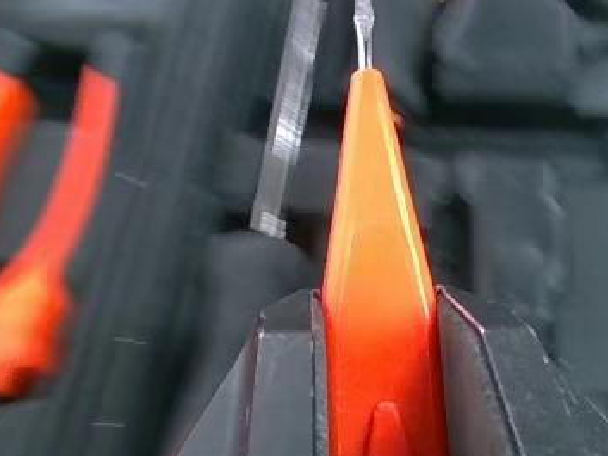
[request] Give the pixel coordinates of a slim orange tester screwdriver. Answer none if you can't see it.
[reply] 374,295
